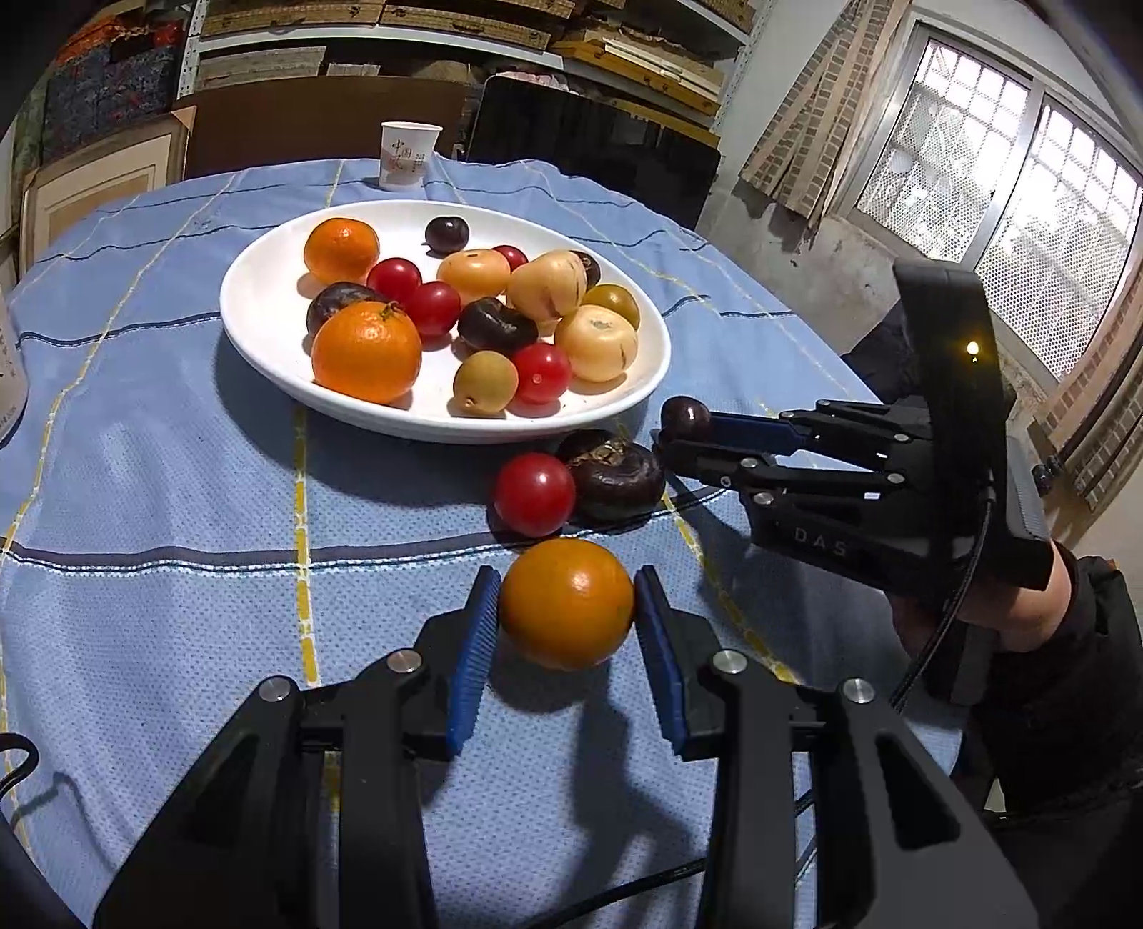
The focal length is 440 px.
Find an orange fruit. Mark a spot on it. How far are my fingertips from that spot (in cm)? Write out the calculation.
Where the fingertips would meet: pixel (564, 585), depth ≈ 13.1 cm
Orange fruit: pixel (565, 594), depth ≈ 10.6 cm
Forward = object depth − fingertip depth = 10.6 − 13.1 = -2.5 cm
Right of the fingertips ≈ 0.0 cm
Down from the fingertips ≈ -0.4 cm
Straight-line distance = √(forward² + right² + down²) = √((-2.5)² + 0.0² + (-0.4)²) = 2.5 cm
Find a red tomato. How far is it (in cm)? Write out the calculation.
Position in the image: (533, 501)
Edges: (524, 535), (545, 454)
Span in pixels = √((545 − 524)² + (535 − 454)²) = 84 px
Real span ≈ 3.0 cm
Distance from the camera = focal length × real span ÷ span in pixels = 440 × 3.0 ÷ 84 = 15.7 cm
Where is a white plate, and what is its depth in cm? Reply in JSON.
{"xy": [263, 301], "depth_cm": 18.2}
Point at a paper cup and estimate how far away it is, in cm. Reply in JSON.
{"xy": [406, 143], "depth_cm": 36.4}
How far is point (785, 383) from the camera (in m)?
0.342
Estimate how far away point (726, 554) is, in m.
0.190
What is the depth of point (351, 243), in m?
0.200
